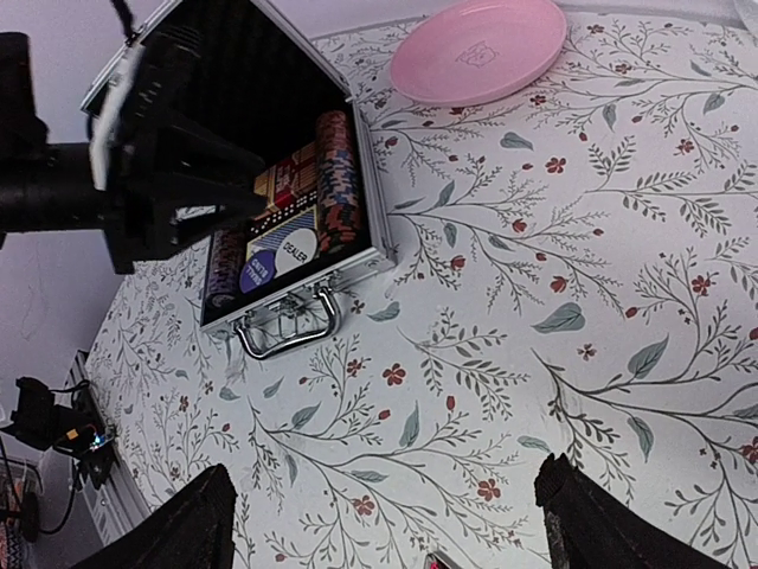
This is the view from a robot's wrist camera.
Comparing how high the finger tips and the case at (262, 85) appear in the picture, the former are lower.
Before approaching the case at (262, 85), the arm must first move 0.119 m left and 0.112 m up.
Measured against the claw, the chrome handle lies left.
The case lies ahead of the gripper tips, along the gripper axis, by 0.353 m.
